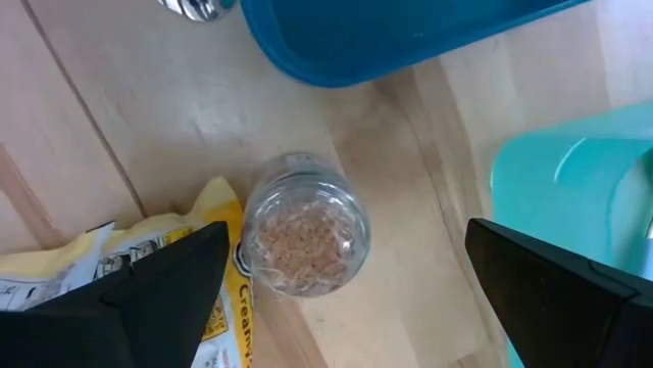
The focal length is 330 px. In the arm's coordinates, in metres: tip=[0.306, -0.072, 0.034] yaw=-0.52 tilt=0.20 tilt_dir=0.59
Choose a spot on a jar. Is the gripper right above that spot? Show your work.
Jar: pixel (307, 223)
Spot straight below the gripper: (357, 239)
Offset right in the picture ≈ -0.017 m
Offset up in the picture ≈ 0.010 m
Picture right, in the arm's axes = (cos(yaw), sin(yaw)) = (cos(-0.52), sin(-0.52)) = (0.868, -0.497)
Picture up, in the arm's axes = (-sin(yaw), cos(yaw)) = (0.497, 0.868)
Move = offset right · picture right + offset up · picture up = -0.017 · (0.868, -0.497) + 0.010 · (0.497, 0.868) = (-0.010, 0.017) m
Goal = tip + move = (0.306, -0.072) + (-0.010, 0.017) = (0.296, -0.055) m
Length of the move = √((-0.010)² + 0.017²) = 0.01972 m
Lined up (within 0.02 m)? 0.01972 < 0.02, so yes
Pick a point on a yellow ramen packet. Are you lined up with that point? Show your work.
Yellow ramen packet: pixel (44, 274)
Spot straight below the gripper: (357, 239)
Offset right in the picture ≈ -0.111 m
Offset up in the picture ≈ -0.017 m
Picture right, in the arm's axes = (cos(yaw), sin(yaw)) = (cos(-0.52), sin(-0.52)) = (0.868, -0.497)
Picture up, in the arm's axes = (-sin(yaw), cos(yaw)) = (0.497, 0.868)
Move = offset right · picture right + offset up · picture up = -0.111 · (0.868, -0.497) + (-0.017) · (0.497, 0.868) = (-0.105, 0.040) m
Goal = tip + move = (0.306, -0.072) + (-0.105, 0.040) = (0.201, -0.032) m
Length of the move = √((-0.105)² + 0.040²) = 0.112 m
Lined up (within 0.02 m)? 0.112 ≥ 0.02, so no
